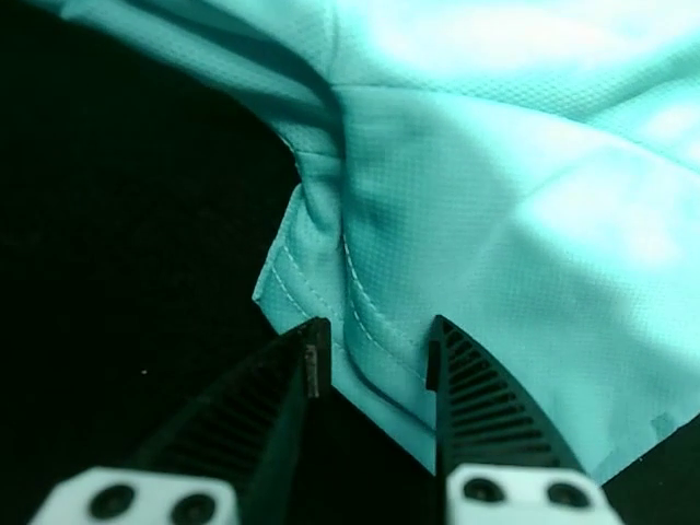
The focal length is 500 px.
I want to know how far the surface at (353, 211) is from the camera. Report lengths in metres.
about 0.131 metres

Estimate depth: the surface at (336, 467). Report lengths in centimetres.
about 15.8 centimetres

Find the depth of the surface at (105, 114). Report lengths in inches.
about 5.3 inches

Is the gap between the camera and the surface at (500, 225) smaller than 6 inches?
yes

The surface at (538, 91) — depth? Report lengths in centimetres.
about 12.3 centimetres

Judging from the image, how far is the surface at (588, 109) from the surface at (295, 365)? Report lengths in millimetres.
about 97 millimetres

